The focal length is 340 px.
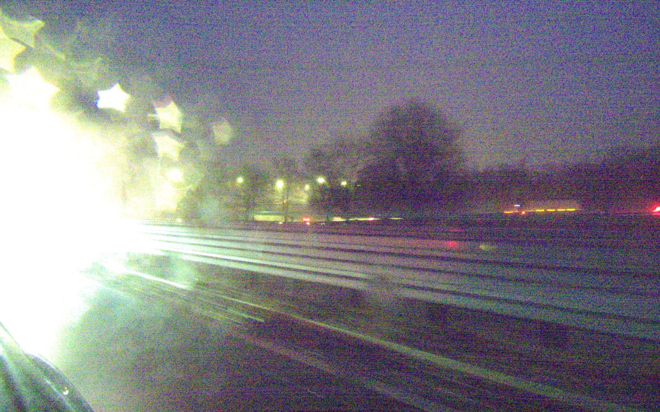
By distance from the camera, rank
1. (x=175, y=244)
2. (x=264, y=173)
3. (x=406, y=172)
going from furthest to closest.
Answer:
(x=264, y=173), (x=406, y=172), (x=175, y=244)

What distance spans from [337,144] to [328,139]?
130cm

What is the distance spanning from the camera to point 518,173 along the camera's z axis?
61032 millimetres

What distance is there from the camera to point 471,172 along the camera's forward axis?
3267 cm

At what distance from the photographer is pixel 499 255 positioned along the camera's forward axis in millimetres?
3043

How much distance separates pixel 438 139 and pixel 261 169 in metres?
33.0

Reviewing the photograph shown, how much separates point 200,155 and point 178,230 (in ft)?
157

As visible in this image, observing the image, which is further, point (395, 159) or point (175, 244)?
point (395, 159)

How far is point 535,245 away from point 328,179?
36899mm

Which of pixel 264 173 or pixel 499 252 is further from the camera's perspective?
pixel 264 173

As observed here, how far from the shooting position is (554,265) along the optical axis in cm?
276

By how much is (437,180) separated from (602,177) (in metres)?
42.7

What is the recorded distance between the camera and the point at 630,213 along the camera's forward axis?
1257 cm

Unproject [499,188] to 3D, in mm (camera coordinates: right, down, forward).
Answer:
(32665, -3002, 64050)

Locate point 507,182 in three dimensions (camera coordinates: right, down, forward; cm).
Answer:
(3389, -411, 6361)

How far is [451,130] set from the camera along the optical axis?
33610 millimetres

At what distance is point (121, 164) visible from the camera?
4699 cm

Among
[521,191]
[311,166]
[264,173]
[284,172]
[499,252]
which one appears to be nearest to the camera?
[499,252]

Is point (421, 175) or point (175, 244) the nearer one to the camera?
point (175, 244)

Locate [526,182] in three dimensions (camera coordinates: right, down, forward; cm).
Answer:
(3529, -378, 5997)

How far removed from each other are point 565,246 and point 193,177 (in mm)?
51891

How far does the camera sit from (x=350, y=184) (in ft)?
120

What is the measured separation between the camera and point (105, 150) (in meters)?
45.0
